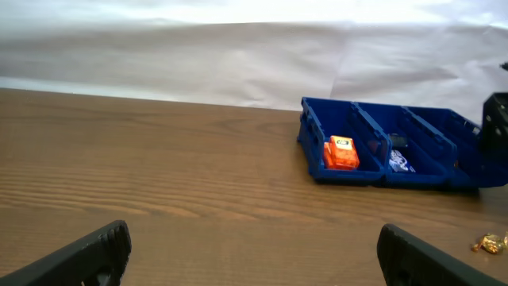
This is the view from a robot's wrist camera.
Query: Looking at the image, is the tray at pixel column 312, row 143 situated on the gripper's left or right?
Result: Right.
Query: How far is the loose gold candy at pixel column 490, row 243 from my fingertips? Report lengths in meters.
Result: Around 0.374 m.
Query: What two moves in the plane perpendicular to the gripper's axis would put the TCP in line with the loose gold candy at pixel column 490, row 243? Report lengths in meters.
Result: Right: 0.284 m, down: 0.173 m.
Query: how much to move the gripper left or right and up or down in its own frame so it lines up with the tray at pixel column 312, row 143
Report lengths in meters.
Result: Right: 0.082 m, down: 0.107 m.
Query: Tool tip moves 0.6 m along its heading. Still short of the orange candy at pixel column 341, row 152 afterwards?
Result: No.
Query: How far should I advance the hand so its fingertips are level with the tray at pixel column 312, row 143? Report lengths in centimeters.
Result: Around 29.9 cm.
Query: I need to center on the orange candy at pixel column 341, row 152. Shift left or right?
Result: Right.
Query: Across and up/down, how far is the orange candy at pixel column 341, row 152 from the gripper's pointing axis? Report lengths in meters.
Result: Right: 0.124 m, down: 0.114 m.
